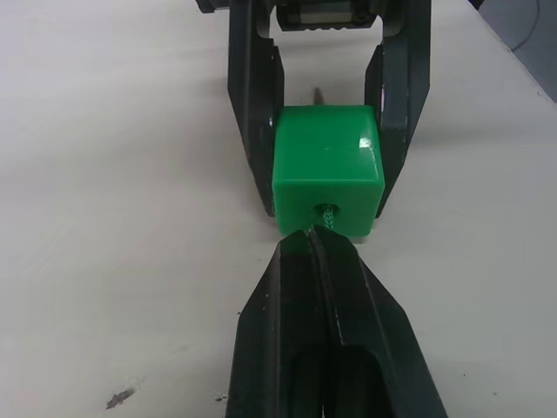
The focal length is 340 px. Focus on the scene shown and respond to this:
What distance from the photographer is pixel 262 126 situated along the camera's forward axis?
104 mm

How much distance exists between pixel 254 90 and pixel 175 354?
79mm

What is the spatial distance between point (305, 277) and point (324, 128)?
4.9 centimetres

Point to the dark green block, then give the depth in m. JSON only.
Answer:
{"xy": [328, 171], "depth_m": 0.092}

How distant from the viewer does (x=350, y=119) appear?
101mm

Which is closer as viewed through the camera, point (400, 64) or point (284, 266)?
point (284, 266)

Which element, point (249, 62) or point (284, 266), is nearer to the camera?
point (284, 266)

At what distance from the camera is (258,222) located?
115 millimetres

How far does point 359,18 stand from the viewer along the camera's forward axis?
11.3 cm

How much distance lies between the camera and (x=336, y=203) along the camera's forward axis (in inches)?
3.78

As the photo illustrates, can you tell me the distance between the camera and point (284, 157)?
0.096m

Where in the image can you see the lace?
(328, 212)

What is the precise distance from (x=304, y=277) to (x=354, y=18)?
0.091m

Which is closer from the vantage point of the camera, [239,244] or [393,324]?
[393,324]

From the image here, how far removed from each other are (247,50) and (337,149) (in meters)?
0.041

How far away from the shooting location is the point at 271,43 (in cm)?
10.6

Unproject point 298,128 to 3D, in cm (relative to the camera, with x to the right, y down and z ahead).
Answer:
(0.6, -2.3, 10.1)

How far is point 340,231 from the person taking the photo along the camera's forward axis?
106 mm

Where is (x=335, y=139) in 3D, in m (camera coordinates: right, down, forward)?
(0.016, -0.019, 0.097)
